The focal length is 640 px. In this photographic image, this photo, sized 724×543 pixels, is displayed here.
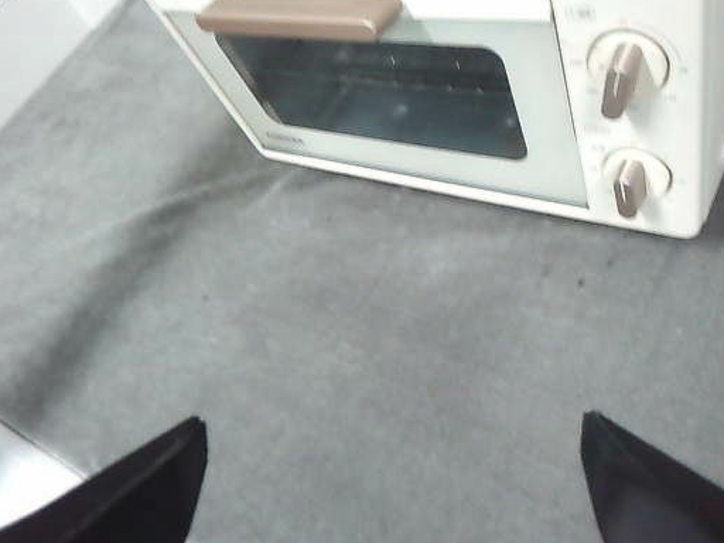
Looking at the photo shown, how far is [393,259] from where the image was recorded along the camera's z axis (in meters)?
0.48

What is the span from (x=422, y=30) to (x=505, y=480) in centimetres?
25.3

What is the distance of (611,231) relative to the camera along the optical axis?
1.378 ft

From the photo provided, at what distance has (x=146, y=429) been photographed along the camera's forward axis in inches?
18.97

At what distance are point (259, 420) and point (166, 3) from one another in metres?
0.29

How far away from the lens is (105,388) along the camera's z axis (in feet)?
1.71

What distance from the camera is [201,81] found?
72.9 cm

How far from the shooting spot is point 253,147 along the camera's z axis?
0.62m

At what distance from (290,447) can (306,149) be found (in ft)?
0.81

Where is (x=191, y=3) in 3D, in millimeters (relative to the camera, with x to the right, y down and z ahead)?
(-112, -177, 431)

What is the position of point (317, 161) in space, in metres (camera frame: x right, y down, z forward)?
(-0.037, -0.092, 0.541)

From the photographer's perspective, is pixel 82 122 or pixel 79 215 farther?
pixel 82 122

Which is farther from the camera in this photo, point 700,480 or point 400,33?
point 400,33

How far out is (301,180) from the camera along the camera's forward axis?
571mm

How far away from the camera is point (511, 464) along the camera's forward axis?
36.2cm

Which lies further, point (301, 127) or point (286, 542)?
point (301, 127)

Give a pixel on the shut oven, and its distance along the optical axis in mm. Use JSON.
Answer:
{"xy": [495, 72], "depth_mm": 341}

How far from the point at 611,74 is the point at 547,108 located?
0.07 m
